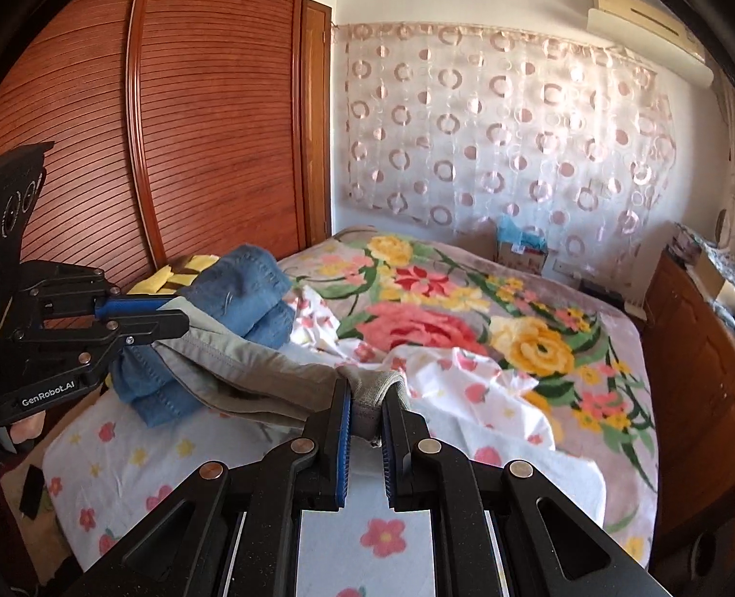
Q: flowered blanket visible?
A: yep
Q: Locate a wooden wardrobe and estimate the distance from the camera (mm).
A: (x=174, y=128), 634 mm
